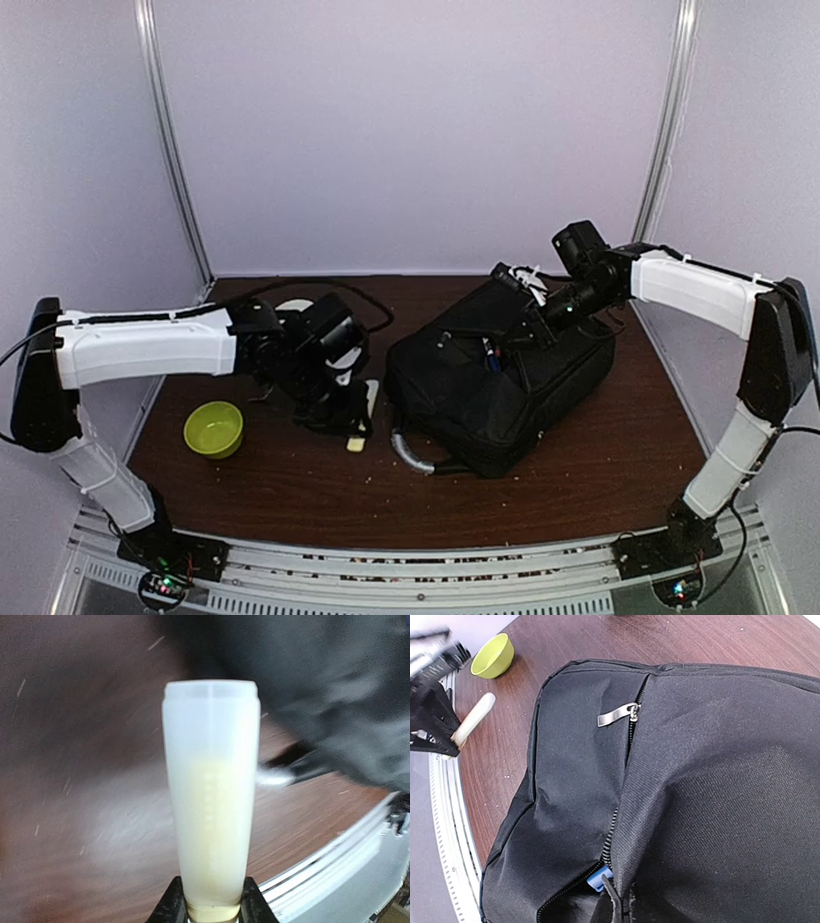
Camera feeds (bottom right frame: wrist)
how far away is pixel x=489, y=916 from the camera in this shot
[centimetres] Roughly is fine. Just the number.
15
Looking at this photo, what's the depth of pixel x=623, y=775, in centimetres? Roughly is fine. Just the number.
15
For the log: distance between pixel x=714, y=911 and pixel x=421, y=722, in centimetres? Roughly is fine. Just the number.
30
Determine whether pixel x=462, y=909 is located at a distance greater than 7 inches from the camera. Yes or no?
Yes
